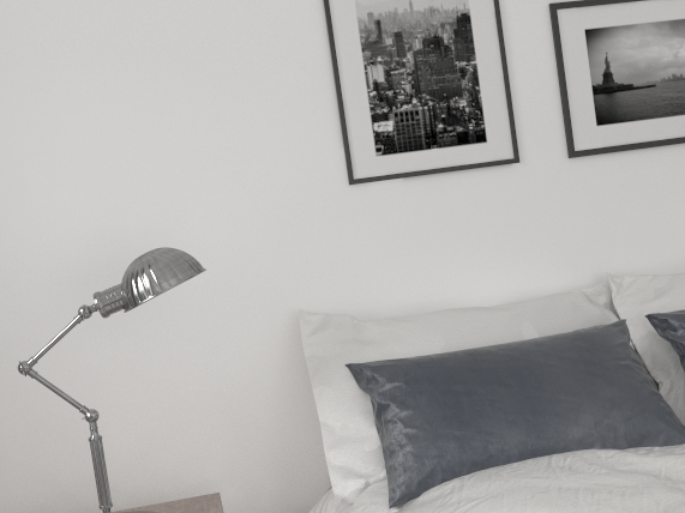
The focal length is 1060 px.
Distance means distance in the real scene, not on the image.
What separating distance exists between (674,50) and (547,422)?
1433 mm

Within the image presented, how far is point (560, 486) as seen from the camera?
245 centimetres

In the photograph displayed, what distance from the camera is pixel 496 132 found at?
3.31 meters

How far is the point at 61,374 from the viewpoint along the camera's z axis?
123 inches

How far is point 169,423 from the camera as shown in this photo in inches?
125

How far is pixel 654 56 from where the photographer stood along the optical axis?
3.39 meters

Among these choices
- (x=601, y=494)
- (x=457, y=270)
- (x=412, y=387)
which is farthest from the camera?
(x=457, y=270)

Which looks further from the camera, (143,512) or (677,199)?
(677,199)

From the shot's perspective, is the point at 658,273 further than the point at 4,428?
Yes

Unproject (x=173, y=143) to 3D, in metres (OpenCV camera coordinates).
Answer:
(-0.50, -0.33, 3.16)

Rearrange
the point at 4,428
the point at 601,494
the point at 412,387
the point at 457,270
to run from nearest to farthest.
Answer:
the point at 601,494
the point at 412,387
the point at 4,428
the point at 457,270

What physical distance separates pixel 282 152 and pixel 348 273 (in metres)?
0.42

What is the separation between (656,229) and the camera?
11.2ft

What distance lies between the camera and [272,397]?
10.5 ft

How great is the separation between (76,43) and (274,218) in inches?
29.8

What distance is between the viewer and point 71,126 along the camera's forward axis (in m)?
3.12

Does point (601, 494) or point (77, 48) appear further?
point (77, 48)

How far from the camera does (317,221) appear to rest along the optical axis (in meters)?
3.23

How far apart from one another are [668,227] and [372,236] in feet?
3.21

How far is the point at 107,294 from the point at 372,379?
0.73 metres

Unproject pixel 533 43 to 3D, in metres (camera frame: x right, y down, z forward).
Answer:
(0.60, -0.67, 3.34)

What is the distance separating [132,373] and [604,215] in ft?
5.07

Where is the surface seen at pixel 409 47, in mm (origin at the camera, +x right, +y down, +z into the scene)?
(206, -639, 3266)
